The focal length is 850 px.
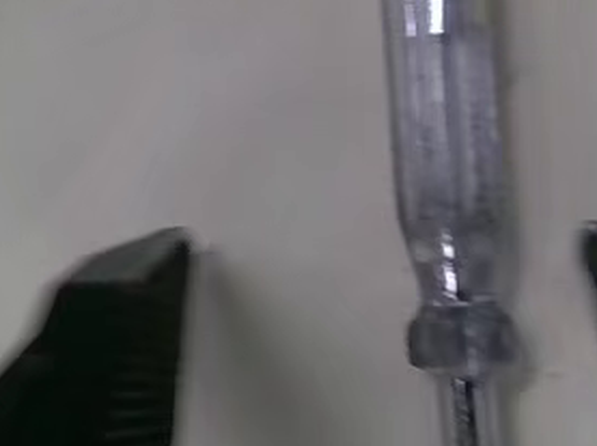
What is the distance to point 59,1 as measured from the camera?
106 millimetres

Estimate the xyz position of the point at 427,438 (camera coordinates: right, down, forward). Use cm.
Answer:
(1.5, 2.4, 9.7)

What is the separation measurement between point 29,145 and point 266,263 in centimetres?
3.3

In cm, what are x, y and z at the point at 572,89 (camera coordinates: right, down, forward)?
(3.3, -1.6, 10.1)

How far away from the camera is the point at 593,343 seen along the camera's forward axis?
97 millimetres

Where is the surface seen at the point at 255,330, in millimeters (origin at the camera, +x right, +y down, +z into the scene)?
(-5, 12, 99)

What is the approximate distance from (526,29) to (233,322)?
5.0 centimetres

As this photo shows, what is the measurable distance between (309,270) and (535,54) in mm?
38

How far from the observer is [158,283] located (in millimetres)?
93

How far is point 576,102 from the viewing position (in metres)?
0.100

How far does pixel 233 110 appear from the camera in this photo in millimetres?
103

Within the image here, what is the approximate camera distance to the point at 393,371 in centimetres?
9.8

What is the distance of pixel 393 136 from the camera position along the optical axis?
0.328 feet

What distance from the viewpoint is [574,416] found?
0.095 metres

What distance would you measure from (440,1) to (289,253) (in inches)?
1.36

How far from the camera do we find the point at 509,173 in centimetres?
10.0
